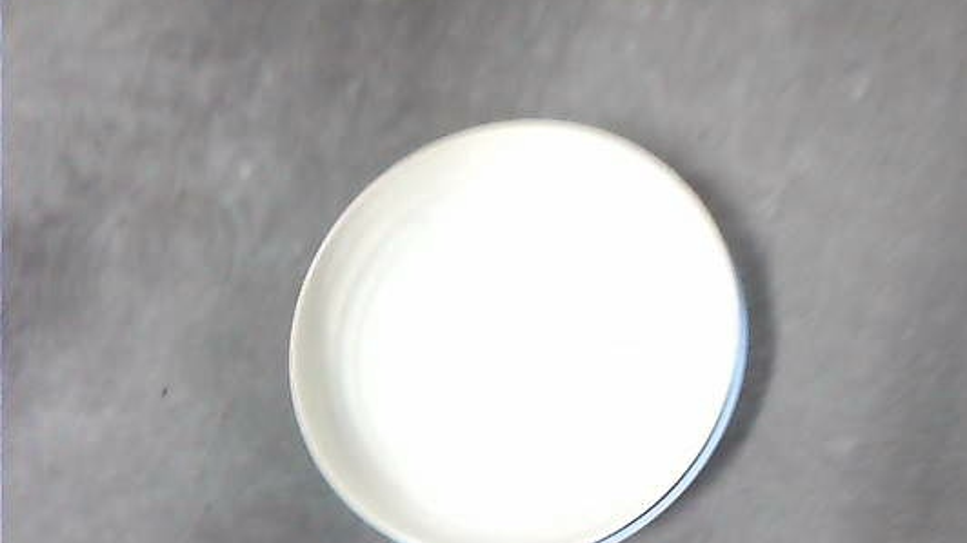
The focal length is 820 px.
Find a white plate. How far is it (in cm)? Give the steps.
Position in the image: (513, 342)
Endpoints: (329, 484), (705, 210)
Span in the image = sqrt((705 - 329)**2 + (484 - 210)**2) = 465 px
True span ~ 20.9 cm
Depth = focal length * true span / span in the image = 820 * 20.9 / 465 = 36.9 cm
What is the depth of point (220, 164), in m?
0.470
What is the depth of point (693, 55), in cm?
41.5
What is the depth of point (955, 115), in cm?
37.0
